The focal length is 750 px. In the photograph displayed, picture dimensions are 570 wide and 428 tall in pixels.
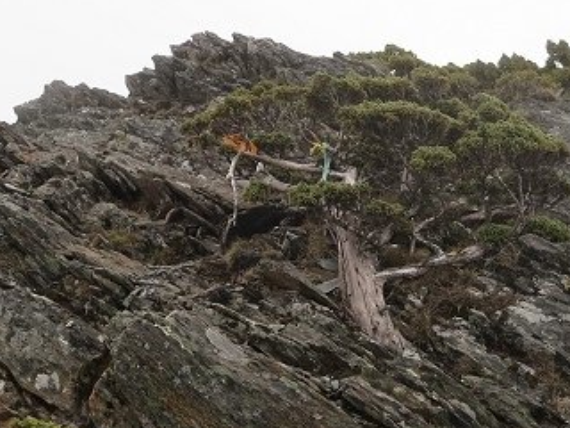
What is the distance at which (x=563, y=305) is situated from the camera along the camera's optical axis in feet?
58.7

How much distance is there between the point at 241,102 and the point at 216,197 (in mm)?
3058

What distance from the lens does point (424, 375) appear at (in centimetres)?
1503

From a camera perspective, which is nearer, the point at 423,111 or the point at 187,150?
the point at 423,111

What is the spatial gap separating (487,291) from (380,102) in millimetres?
5704

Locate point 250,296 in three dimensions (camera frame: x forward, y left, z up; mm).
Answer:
(17401, 830, -1921)

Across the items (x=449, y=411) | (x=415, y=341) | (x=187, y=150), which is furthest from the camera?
(x=187, y=150)

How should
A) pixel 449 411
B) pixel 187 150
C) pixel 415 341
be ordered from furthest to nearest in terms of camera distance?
pixel 187 150 > pixel 415 341 > pixel 449 411

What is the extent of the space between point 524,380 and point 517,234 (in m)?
4.30

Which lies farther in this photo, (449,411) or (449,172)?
(449,172)

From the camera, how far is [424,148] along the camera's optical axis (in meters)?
19.3

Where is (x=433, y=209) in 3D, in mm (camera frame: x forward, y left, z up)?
(21180, -4132, 132)

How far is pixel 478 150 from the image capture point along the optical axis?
19376mm

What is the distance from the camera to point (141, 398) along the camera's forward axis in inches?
496

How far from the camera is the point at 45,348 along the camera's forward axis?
47.6 ft

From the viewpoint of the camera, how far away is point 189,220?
2313 centimetres

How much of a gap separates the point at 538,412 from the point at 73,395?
895 cm

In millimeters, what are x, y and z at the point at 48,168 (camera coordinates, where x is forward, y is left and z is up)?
(23894, 7669, 1477)

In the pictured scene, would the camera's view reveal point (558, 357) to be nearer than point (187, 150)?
Yes

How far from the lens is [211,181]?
25.5 meters

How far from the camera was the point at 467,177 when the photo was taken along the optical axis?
20001 millimetres

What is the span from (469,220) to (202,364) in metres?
10.7

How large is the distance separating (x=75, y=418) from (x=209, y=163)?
15542mm
